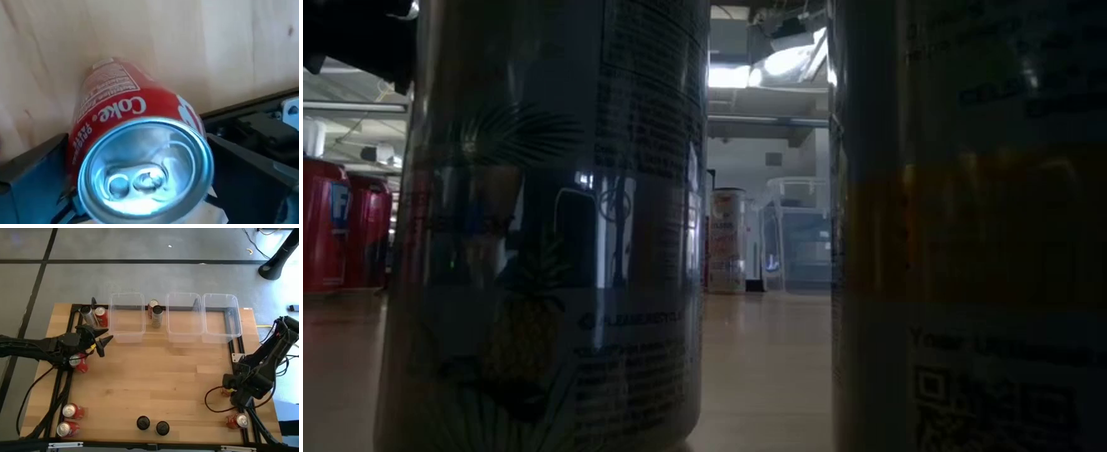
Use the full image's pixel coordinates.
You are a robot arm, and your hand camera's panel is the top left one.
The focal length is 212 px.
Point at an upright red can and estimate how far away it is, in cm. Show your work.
Pixel: (140, 160)
Opposite edges: (68, 140), (206, 140)
Size in the image = 206 - 68 = 138 px
True size ≈ 5.6 cm
Depth = focal length · true size / size in the image = 212 · 5.6 / 138 = 8.6 cm
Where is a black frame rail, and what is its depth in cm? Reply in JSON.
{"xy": [243, 108], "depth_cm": 19.8}
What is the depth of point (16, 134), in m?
0.196
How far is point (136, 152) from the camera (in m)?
0.081
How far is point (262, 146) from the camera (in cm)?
16.5
